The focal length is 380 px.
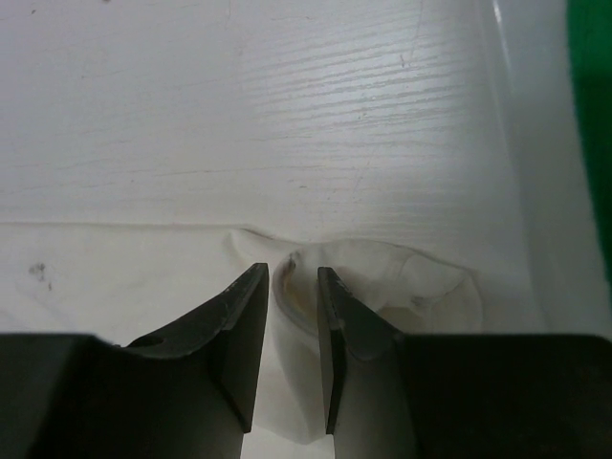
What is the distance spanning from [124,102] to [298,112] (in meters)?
0.10

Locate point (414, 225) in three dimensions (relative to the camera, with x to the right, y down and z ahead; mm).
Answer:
(47, -4, 164)

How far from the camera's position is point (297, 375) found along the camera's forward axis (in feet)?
0.58

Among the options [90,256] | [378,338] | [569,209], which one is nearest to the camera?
[378,338]

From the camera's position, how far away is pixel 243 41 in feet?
0.58

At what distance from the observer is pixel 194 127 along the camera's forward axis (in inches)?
7.68

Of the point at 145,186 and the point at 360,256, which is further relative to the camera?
the point at 145,186

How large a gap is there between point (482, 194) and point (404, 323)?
0.205 ft

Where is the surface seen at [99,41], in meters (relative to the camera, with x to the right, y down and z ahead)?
(-0.115, -0.108, 0.207)

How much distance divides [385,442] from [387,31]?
0.516ft

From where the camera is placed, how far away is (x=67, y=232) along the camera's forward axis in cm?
24.0

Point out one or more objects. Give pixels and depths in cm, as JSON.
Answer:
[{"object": "cloth", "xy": [124, 268], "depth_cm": 21.2}]

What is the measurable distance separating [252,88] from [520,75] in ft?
0.38

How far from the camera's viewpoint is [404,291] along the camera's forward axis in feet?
0.52

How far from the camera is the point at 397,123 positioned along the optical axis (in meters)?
0.16

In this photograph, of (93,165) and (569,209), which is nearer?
(569,209)

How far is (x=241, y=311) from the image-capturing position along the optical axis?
9.7cm

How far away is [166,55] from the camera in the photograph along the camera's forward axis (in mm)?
194
